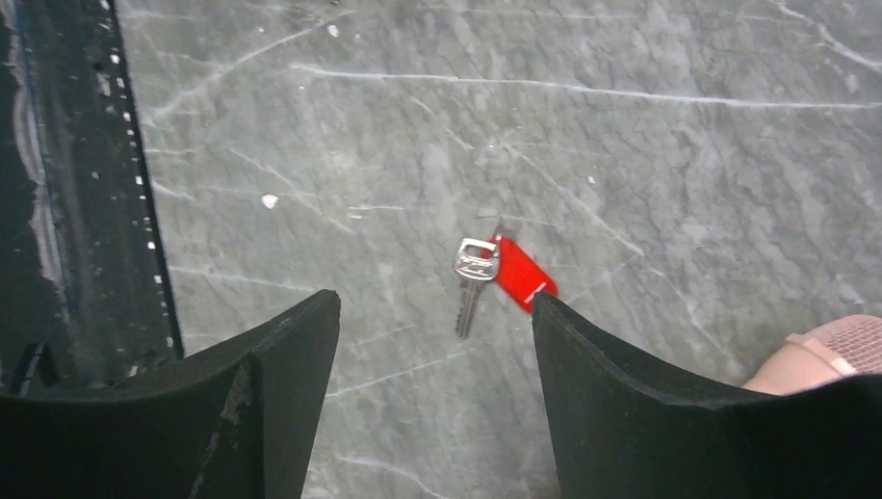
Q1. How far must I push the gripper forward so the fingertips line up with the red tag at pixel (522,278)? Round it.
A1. I'd say 0.06 metres.

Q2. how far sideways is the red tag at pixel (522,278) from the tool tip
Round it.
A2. Should be 0.04 metres right.

